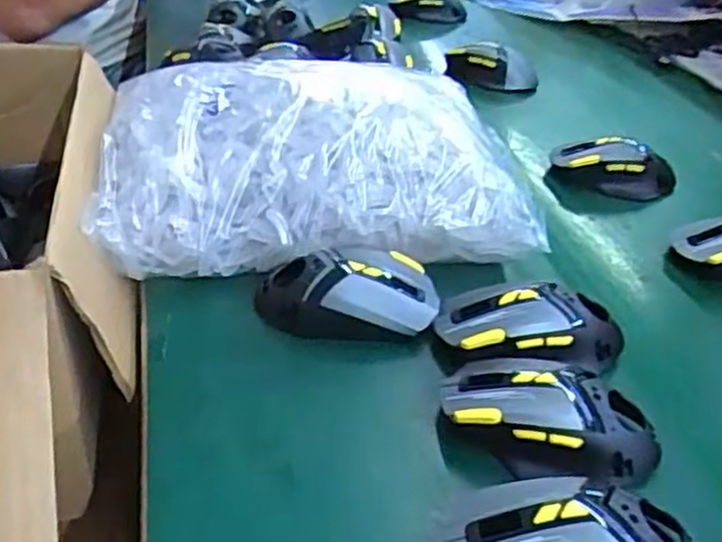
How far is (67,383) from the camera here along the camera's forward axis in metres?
0.436

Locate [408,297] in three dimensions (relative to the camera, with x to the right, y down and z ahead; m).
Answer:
(0.031, 0.017, 0.475)

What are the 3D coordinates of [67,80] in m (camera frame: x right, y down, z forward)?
(-0.263, -0.171, 0.661)

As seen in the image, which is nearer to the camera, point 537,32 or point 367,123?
point 367,123

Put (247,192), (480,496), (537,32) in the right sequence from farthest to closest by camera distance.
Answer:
(537,32) > (247,192) > (480,496)

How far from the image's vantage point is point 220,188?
1.673 ft

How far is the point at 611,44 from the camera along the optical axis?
102.0 cm

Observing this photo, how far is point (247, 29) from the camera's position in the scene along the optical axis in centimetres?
90.3

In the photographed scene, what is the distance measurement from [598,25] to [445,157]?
25.55 inches

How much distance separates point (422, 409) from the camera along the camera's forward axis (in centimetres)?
42.4

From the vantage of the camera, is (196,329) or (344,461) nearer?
(344,461)

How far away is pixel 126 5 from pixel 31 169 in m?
0.511

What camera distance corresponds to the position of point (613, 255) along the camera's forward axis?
0.588 meters

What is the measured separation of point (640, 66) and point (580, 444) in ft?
2.385

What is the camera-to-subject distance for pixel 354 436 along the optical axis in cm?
41.2

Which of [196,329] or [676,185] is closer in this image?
[196,329]

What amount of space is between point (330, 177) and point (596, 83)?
53.1 cm

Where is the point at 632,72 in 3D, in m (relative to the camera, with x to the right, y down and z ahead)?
(0.351, -0.256, 0.951)

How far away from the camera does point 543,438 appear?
1.272 ft

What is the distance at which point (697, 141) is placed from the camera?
0.800 m

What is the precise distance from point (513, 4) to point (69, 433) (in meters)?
0.956

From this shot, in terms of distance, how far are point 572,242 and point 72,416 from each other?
0.394 m

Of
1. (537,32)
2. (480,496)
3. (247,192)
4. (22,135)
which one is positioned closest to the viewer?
(480,496)
